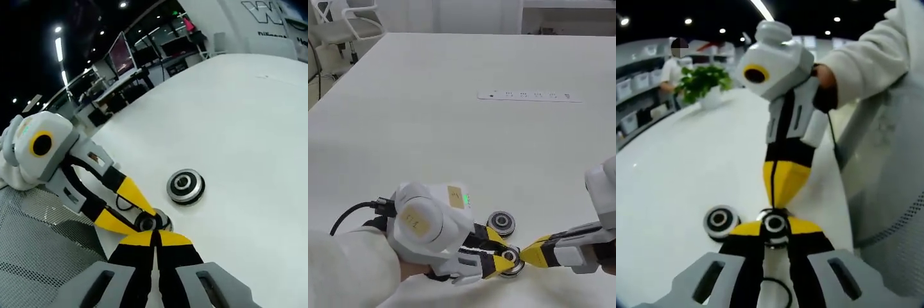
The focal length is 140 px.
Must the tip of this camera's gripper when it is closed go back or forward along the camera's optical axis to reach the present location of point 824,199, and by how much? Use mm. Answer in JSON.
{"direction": "forward", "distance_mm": 46}

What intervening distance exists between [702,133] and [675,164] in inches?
6.55

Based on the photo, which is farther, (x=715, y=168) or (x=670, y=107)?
(x=670, y=107)

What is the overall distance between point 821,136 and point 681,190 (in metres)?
0.229

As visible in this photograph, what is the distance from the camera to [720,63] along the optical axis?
122.54 inches

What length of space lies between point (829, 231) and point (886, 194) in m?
0.091

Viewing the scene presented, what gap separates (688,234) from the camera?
5.00 inches

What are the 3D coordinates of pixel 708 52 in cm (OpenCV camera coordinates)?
(-154.1, -255.2, 247.7)

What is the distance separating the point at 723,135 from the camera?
1.204ft

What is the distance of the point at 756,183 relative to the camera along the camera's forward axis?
19.8 cm

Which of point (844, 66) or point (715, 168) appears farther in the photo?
point (715, 168)

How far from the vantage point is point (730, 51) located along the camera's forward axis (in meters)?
3.403

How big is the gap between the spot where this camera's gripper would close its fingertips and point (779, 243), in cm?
2.3

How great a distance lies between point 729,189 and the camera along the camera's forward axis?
192 mm

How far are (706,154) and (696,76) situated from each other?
0.579 m

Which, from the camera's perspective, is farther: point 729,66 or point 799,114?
point 729,66

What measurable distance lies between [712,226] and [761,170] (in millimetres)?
122

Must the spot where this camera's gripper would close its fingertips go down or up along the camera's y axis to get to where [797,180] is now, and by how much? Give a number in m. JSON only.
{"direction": "up", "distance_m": 0.038}

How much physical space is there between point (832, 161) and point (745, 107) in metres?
0.512

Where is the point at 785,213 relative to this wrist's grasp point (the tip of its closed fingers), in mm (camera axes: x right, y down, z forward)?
(12, 1, 20)

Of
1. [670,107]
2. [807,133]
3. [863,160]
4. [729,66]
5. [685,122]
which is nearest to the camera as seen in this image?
[807,133]

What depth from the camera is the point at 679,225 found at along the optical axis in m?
0.138

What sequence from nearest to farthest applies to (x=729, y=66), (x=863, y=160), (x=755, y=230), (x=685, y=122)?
(x=755, y=230)
(x=863, y=160)
(x=685, y=122)
(x=729, y=66)

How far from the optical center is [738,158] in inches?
10.25

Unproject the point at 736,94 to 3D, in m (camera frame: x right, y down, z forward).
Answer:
(-0.322, -0.574, 1.190)

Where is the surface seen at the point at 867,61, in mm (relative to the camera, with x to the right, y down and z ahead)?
(144, -139, 129)

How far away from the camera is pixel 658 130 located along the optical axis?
597mm
